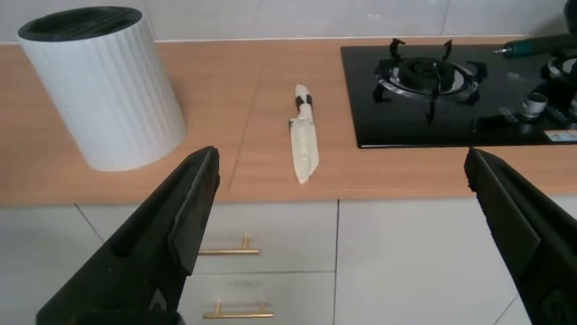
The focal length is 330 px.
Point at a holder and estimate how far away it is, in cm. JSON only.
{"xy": [101, 91], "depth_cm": 39.9}
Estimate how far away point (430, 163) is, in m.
0.492
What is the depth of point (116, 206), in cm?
45.1
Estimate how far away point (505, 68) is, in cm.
71.8
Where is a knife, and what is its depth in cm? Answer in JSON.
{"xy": [302, 146], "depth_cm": 50.4}
